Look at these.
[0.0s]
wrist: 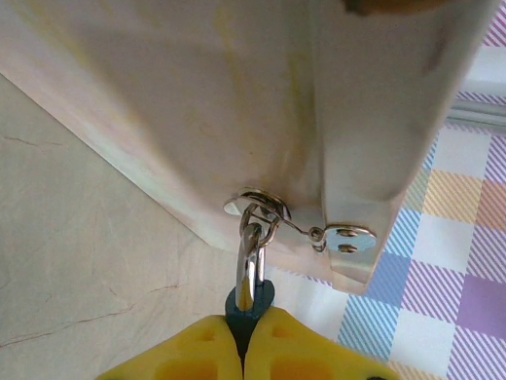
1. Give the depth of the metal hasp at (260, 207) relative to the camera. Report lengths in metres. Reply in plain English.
It's roughly 0.09 meters from the lens.
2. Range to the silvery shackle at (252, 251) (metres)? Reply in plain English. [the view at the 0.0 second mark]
Somewhere near 0.09 meters.
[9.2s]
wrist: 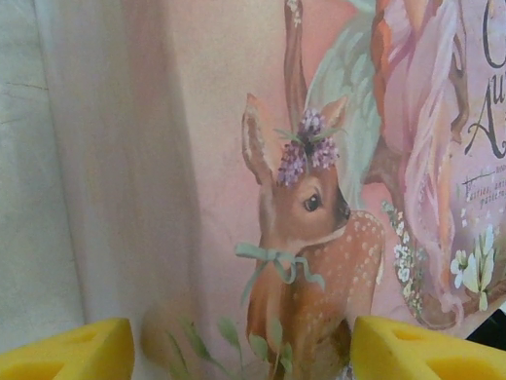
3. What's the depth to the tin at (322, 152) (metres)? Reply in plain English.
0.08 meters.
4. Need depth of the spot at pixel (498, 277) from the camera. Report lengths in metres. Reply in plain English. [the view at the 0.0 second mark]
About 0.65 meters from the camera.
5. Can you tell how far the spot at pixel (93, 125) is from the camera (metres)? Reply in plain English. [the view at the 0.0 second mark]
Approximately 0.09 meters.
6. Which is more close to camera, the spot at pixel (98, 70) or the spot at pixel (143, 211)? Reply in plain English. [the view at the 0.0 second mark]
It looks like the spot at pixel (98, 70) is nearer.
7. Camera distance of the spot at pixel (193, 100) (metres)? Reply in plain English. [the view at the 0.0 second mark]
It's 0.06 meters away.
